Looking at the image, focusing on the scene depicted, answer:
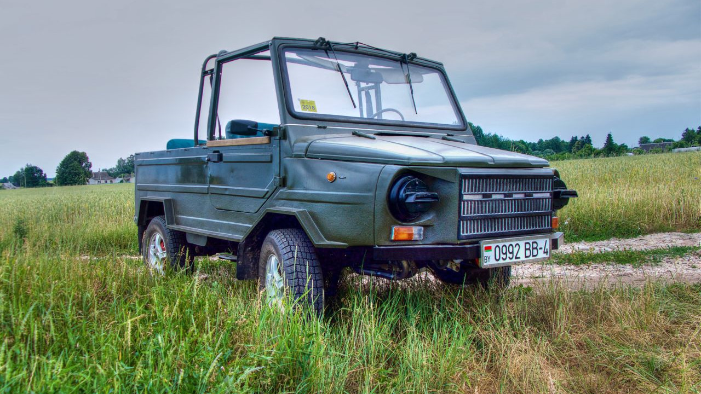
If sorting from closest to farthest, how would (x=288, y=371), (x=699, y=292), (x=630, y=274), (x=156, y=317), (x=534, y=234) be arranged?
(x=288, y=371) < (x=156, y=317) < (x=534, y=234) < (x=699, y=292) < (x=630, y=274)

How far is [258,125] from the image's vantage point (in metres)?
4.68

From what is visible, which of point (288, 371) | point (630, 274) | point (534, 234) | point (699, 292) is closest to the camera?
point (288, 371)

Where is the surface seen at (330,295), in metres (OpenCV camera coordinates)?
(-0.15, 0.74, 4.10)

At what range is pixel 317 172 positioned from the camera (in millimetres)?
3818

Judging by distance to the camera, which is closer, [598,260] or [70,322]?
[70,322]

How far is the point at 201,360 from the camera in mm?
2609

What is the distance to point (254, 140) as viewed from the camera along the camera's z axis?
4449 millimetres

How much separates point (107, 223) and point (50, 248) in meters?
6.34

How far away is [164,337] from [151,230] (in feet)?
12.1

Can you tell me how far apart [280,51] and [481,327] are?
2.67 m

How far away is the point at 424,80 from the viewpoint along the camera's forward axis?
5.29 m

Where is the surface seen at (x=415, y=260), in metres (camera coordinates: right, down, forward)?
(0.46, 0.45, 3.85)

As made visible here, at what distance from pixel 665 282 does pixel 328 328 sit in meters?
3.49

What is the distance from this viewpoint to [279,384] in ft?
8.82

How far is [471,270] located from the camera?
14.3 feet

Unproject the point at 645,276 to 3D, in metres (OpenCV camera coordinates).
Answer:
(2.73, 0.74, 5.05)

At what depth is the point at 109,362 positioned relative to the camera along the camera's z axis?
2598 mm

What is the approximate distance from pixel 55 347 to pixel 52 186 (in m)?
68.2

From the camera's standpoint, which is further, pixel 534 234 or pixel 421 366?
pixel 534 234

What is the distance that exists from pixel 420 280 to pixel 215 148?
225cm

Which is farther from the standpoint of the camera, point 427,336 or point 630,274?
point 630,274

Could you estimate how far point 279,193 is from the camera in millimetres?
4180
